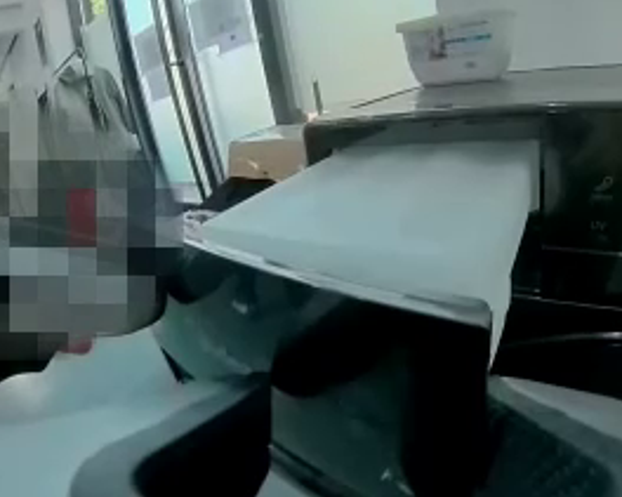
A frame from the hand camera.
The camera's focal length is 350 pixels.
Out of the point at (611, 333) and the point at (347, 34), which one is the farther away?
The point at (347, 34)
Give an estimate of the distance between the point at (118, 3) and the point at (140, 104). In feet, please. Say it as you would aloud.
Three feet
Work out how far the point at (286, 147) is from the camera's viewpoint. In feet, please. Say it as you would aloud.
Four feet
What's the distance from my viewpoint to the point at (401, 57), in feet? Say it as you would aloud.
Four feet
